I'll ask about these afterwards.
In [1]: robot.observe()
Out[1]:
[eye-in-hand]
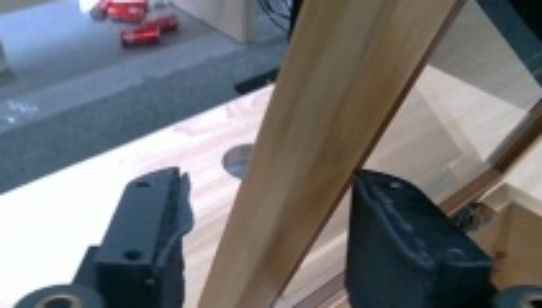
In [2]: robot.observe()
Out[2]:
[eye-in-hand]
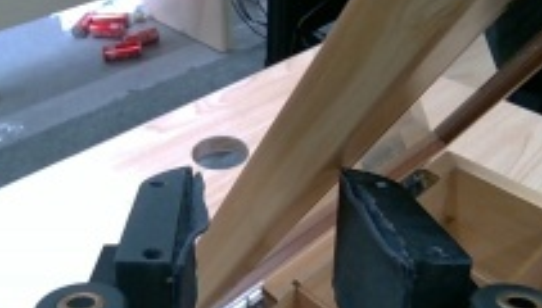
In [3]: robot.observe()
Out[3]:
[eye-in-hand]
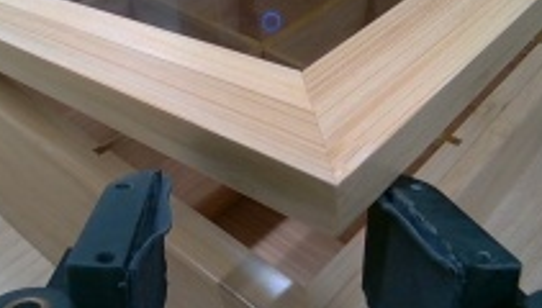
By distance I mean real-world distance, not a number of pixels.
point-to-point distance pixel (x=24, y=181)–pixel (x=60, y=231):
2 centimetres
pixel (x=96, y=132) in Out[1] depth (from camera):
163 centimetres
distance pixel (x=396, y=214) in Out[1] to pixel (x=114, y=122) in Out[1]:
167 centimetres
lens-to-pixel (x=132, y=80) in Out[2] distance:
197 centimetres
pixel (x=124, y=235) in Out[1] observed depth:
8 centimetres
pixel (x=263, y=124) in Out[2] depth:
52 centimetres
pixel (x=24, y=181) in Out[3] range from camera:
18 centimetres
